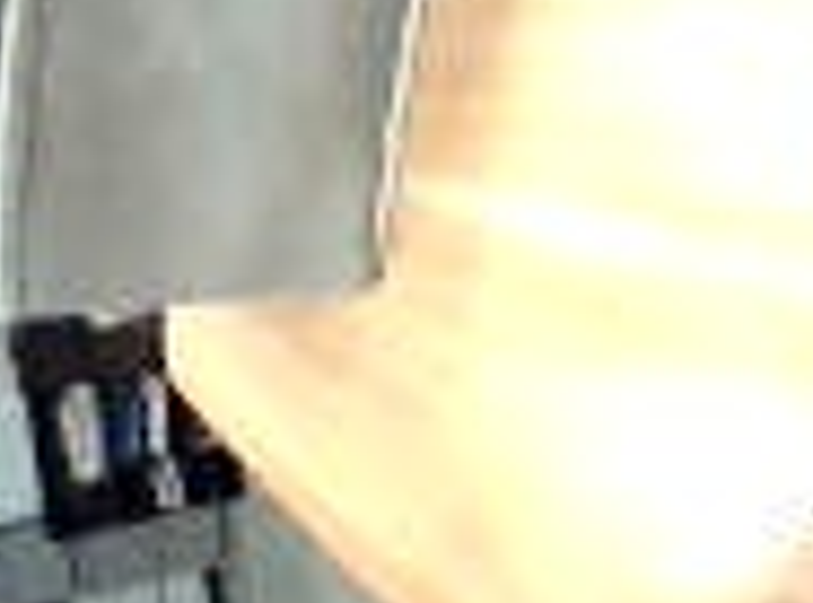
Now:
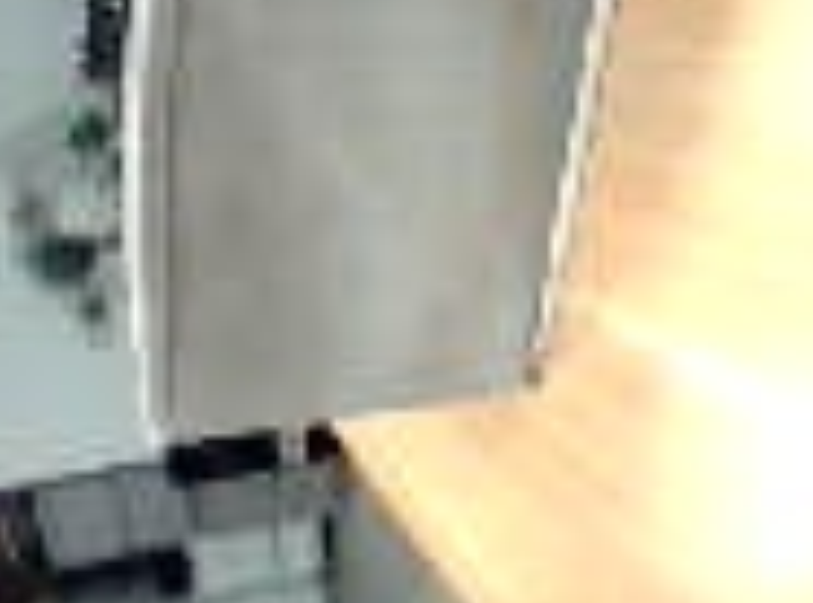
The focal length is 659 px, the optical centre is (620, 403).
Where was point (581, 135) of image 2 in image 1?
[410, 42]
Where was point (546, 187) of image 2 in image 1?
[378, 87]
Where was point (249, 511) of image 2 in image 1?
[132, 567]
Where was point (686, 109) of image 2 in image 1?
out of view
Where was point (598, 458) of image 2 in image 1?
[434, 339]
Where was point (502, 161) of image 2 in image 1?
[336, 60]
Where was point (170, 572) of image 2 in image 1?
out of view
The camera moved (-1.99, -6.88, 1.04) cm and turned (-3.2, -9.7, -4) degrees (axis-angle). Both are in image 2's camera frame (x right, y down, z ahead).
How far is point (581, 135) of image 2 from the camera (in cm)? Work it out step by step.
Same point in image 1: (410, 42)
Lens distortion: too large to triangulate
Estimated depth ≈ 24.3 cm
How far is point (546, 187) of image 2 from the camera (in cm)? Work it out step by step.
Same point in image 1: (378, 87)
Lens distortion: too large to triangulate
Estimated depth ≈ 24.6 cm
